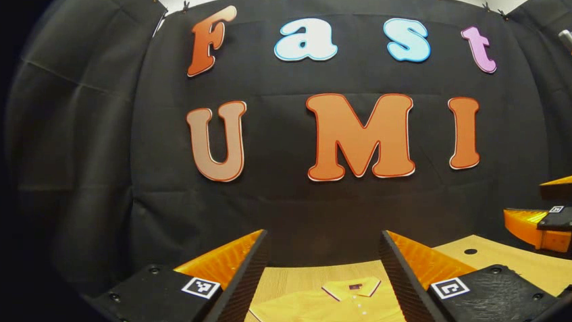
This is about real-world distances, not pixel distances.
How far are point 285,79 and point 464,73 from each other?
30.51 inches

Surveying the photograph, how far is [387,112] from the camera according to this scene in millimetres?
641

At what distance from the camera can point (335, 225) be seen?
0.684 meters

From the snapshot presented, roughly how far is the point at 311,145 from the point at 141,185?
0.628 metres

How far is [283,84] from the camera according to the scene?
681 mm

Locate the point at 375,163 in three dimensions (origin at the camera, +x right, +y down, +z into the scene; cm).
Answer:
(28.8, 1.4, 65.5)

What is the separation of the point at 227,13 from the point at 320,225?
1.019 meters

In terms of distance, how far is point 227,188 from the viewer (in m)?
0.704

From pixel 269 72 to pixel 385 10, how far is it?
60.8cm

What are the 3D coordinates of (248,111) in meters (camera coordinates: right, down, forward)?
(-0.126, -0.183, 0.689)

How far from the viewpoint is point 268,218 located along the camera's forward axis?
0.697 meters

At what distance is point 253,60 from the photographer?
2.255 feet

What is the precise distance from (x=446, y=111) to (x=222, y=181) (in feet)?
2.844

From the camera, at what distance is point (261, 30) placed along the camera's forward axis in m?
0.683

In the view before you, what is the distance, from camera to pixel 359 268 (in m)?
0.641

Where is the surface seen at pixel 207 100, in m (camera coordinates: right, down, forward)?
(-0.284, -0.230, 0.704)

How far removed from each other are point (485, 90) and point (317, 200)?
0.935 m

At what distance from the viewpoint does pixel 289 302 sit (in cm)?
46.7
